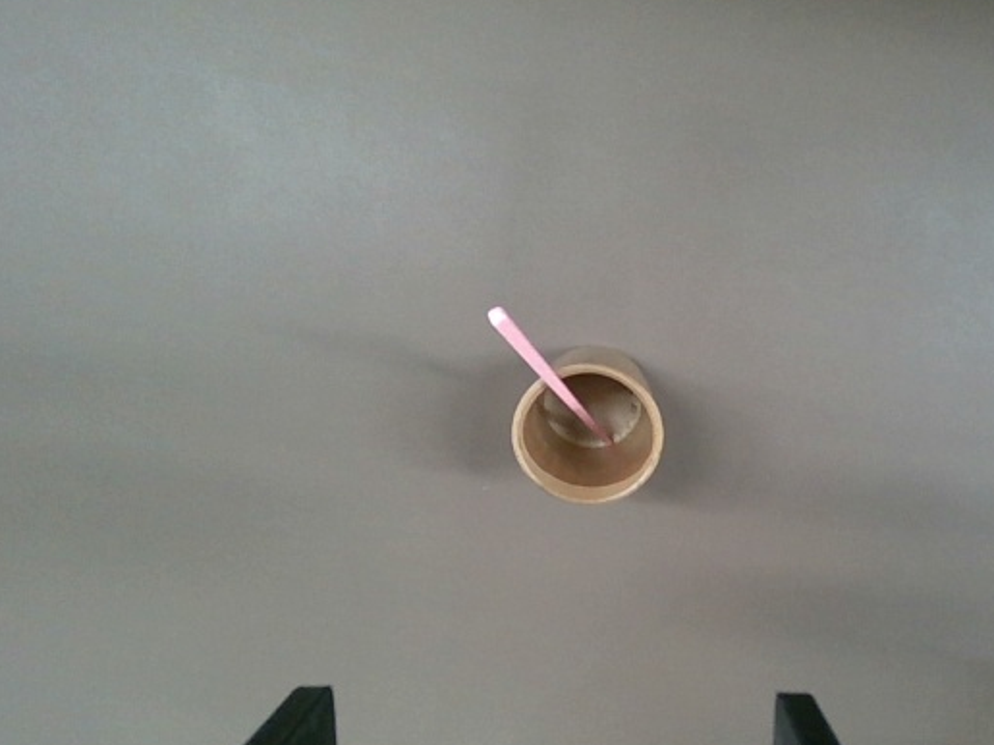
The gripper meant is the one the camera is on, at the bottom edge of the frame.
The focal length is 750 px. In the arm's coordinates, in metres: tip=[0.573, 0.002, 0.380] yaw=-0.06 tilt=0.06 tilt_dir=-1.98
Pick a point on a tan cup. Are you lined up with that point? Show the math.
Tan cup: pixel (564, 458)
Going straight down, the gripper lands at: (600, 435)
Error right in the picture ≈ -0.022 m
Error up in the picture ≈ -0.009 m
Picture right, in the arm's axes = (cos(yaw), sin(yaw)) = (cos(-0.06), sin(-0.06)) = (0.998, -0.060)
Picture up, in the arm's axes = (-sin(yaw), cos(yaw)) = (0.060, 0.998)
Move = error right × picture right + error up × picture up = -0.022 × (0.998, -0.060) + (-0.009) × (0.060, 0.998) = (-0.022, -0.008) m
New position = tip + move = (0.573, 0.002) + (-0.022, -0.008) = (0.551, -0.006) m
Length of the move = √((-0.022)² + (-0.008)²) = 0.023 m
Lined up (within 0.02 m)? 0.023 ≥ 0.02, so no
